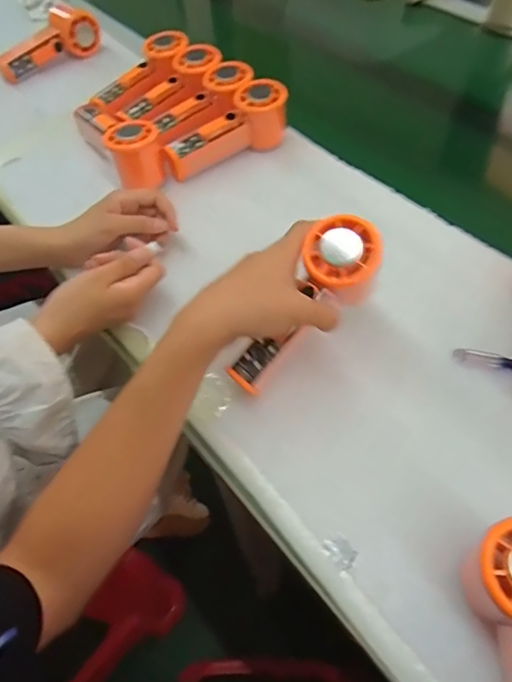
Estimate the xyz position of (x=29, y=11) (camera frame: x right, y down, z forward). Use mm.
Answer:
(-390, -569, 862)

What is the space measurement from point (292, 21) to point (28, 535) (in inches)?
42.87

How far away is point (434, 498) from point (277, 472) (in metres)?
0.117

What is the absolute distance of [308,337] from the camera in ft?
1.341

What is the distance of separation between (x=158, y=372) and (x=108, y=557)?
0.133 meters

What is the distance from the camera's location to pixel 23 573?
1.044 ft

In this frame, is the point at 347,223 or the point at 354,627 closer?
the point at 354,627

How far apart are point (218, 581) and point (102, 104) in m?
0.910

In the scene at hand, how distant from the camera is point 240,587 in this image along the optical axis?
1.024 metres

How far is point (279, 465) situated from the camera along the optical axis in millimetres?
383

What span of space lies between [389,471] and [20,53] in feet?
2.455

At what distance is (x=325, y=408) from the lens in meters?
0.402

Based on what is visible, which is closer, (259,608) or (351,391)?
(351,391)

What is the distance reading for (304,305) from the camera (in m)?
0.357

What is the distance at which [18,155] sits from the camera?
614mm

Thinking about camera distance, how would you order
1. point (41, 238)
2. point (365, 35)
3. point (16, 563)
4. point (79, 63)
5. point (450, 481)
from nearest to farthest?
point (16, 563) → point (450, 481) → point (41, 238) → point (79, 63) → point (365, 35)

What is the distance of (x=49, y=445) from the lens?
0.409 meters

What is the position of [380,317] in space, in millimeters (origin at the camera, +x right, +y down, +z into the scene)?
(105, -20, 420)

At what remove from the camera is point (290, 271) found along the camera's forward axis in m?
0.365

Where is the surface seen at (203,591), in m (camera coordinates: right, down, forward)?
(-0.111, 0.527, 1.050)

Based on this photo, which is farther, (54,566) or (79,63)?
(79,63)

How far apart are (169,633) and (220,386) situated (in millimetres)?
840

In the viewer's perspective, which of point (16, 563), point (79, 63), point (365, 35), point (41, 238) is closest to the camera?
point (16, 563)
